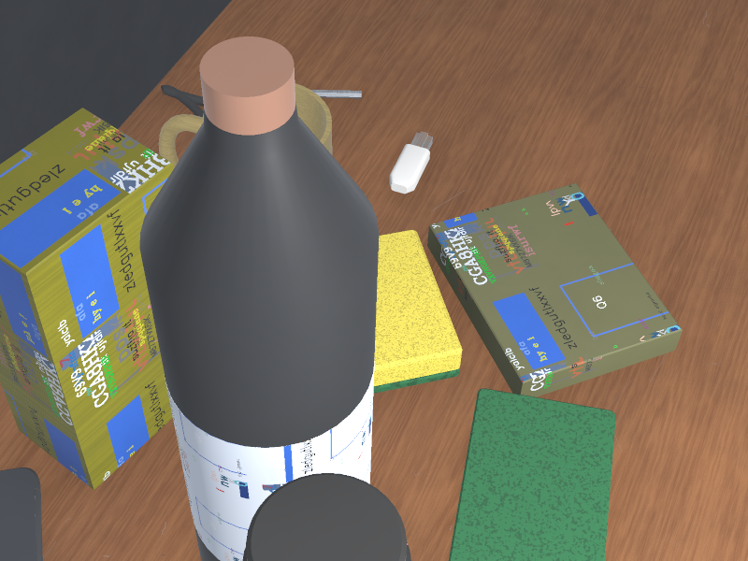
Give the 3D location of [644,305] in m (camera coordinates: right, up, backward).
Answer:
(0.159, -0.015, -0.688)

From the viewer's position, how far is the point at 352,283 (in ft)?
1.359

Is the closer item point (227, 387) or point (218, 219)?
point (218, 219)

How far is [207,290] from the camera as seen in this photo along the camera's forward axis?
40.1 cm

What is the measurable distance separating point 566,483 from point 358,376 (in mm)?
182

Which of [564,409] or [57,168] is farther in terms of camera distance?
[564,409]

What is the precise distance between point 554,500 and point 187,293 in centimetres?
26.3

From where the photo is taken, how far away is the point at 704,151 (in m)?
0.805

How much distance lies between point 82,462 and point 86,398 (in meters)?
0.049

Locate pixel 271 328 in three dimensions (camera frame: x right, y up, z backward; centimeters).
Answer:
(-3.5, -1.7, -40.5)

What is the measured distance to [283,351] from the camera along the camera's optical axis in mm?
416

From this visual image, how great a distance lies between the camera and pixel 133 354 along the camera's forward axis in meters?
0.587

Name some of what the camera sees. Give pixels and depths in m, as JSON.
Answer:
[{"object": "plug", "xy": [410, 164], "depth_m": 0.774}]

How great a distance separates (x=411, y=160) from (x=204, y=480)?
0.336 metres

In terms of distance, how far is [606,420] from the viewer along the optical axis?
2.037ft

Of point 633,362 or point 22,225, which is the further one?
point 633,362

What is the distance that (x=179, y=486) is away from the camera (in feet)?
2.056

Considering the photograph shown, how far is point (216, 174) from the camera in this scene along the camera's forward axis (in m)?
0.386
